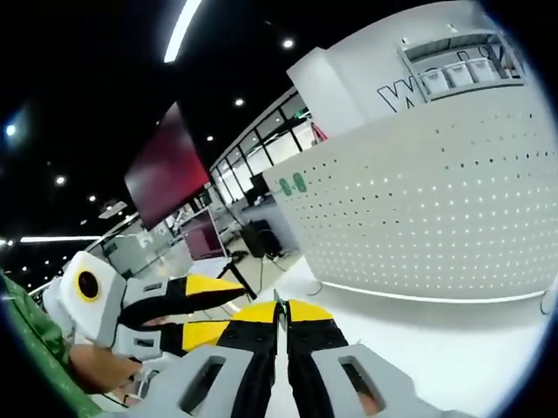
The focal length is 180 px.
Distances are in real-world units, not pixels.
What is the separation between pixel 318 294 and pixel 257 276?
2094 mm

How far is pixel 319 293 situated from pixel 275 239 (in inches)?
88.75

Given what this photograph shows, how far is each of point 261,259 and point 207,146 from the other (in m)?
3.804

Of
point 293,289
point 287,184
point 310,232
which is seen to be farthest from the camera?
point 293,289

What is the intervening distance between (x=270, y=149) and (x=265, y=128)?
56.7 centimetres

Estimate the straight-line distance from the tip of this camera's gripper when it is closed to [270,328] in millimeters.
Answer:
57

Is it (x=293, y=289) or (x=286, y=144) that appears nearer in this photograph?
(x=293, y=289)

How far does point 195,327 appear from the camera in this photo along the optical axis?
98 mm

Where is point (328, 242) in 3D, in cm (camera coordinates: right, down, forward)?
(10.8, 6.4, 42.1)

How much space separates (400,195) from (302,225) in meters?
0.261

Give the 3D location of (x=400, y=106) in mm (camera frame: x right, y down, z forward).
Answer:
(1555, -1433, 1733)

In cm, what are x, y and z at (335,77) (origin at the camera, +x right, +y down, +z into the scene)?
(71.5, -187.2, 189.3)

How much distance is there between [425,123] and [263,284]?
7.531ft

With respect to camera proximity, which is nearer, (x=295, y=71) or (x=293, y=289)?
(x=293, y=289)

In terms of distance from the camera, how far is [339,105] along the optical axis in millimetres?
2113

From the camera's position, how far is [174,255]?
3.352 m

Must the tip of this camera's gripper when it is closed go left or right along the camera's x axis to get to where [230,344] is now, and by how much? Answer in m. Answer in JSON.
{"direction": "left", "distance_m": 0.032}

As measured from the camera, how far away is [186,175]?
0.586 m

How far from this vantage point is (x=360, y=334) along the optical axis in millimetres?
304

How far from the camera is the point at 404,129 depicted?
0.189 meters

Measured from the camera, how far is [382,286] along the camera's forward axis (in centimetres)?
36.1

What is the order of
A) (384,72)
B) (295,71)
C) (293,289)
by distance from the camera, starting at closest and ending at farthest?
(293,289) → (384,72) → (295,71)

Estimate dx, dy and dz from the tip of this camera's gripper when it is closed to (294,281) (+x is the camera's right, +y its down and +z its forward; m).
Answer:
(0.030, 0.174, 0.482)

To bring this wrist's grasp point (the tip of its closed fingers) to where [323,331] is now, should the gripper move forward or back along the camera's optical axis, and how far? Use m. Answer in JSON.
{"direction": "back", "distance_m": 0.059}

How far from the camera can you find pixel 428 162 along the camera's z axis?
0.610 ft

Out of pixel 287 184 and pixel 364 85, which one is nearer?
pixel 287 184

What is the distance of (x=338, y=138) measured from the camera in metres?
0.272
